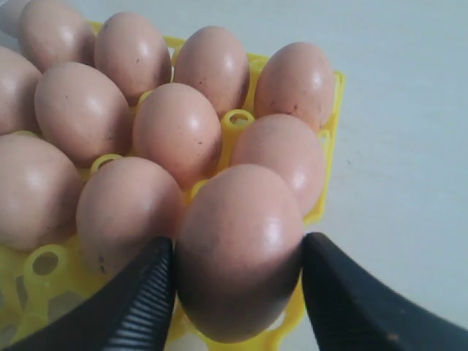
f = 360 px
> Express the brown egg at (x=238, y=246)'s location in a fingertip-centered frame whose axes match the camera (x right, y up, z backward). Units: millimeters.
(0, 11, 25)
